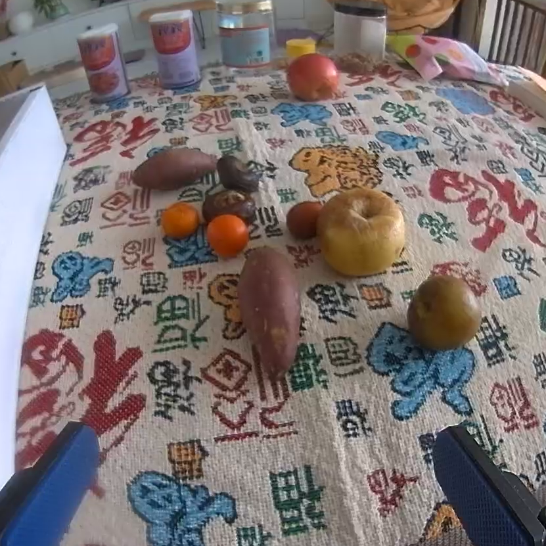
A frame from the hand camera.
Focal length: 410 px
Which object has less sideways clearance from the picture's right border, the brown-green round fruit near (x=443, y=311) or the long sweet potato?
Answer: the brown-green round fruit
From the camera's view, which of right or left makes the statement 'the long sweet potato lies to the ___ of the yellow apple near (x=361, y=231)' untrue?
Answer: right
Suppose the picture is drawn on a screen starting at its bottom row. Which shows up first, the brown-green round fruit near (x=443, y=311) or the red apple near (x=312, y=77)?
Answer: the brown-green round fruit
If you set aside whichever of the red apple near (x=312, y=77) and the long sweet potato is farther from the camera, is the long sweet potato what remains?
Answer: yes
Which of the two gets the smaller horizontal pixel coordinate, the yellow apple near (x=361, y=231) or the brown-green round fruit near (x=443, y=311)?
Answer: the yellow apple
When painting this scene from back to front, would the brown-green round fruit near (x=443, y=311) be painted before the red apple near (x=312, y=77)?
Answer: no
